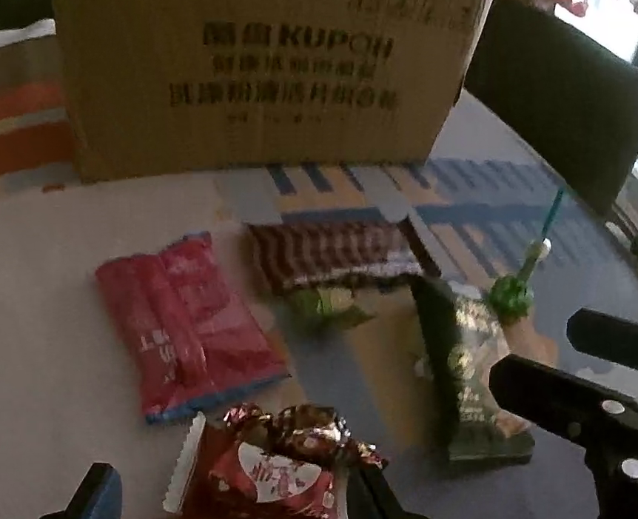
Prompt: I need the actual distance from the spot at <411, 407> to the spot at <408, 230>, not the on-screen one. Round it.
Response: 11 cm

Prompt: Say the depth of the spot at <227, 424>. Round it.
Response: 14 cm

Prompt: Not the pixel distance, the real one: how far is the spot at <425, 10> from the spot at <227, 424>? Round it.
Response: 23 cm

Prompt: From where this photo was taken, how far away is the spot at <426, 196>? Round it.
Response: 30 cm

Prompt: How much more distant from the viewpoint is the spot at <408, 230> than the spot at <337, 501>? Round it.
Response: 12 cm

